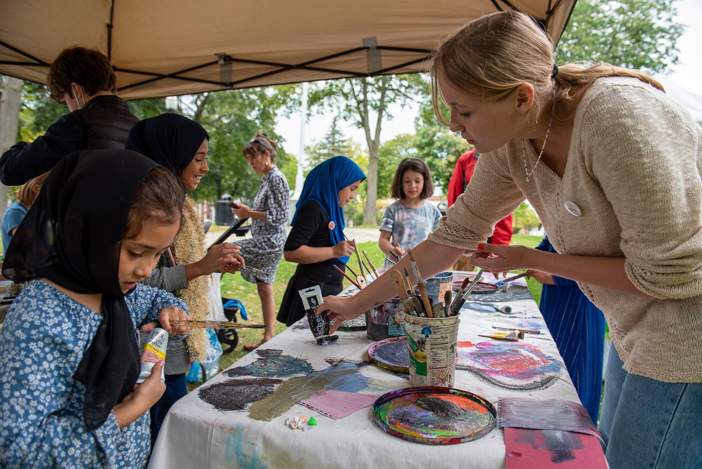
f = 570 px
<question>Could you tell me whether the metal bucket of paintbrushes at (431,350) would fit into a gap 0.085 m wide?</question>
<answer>no</answer>
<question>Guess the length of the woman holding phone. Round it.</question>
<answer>~1.4 m</answer>
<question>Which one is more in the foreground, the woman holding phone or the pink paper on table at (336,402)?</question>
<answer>the pink paper on table</answer>
